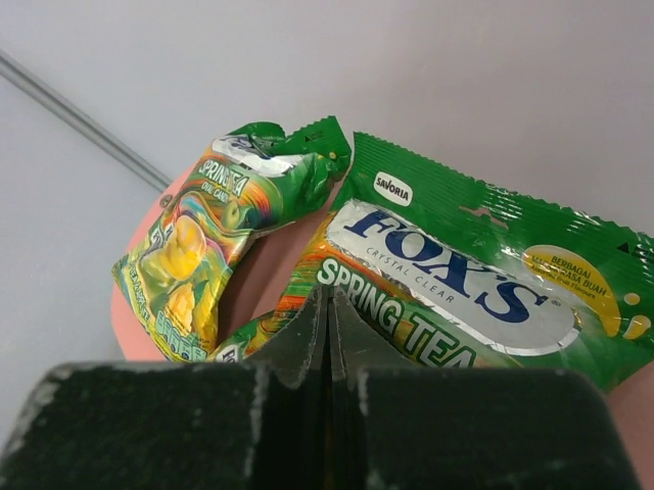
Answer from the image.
camera range to pixel (414, 262) - 0.139 m
camera range to pixel (356, 314) - 0.109 m
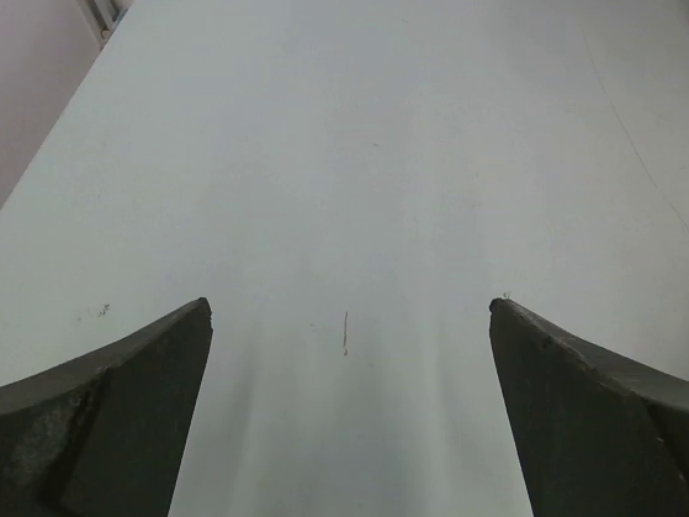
camera range to pixel (496, 141) - 0.321 m
camera range to pixel (245, 404) - 0.231 m
